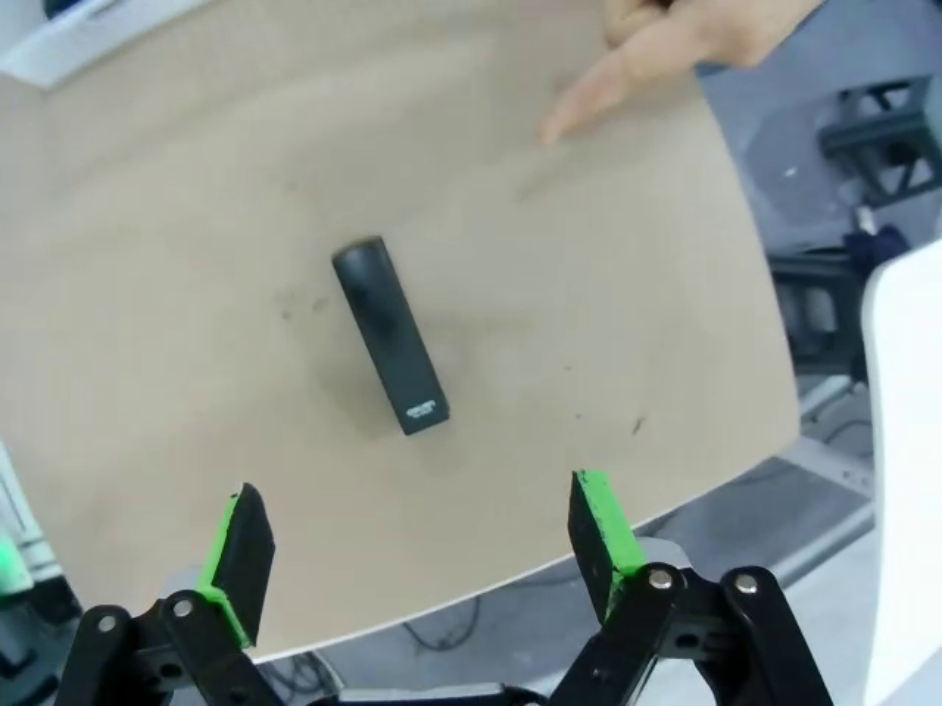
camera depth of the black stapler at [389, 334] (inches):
11.1
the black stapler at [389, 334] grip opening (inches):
1.2
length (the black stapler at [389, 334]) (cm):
10.9
